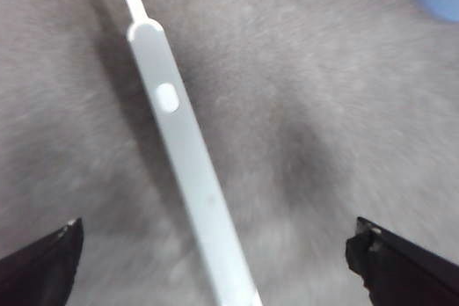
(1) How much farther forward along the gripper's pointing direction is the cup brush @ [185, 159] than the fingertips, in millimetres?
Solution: 70 millimetres more.
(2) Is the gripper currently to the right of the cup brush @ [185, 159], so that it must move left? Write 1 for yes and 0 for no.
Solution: 1
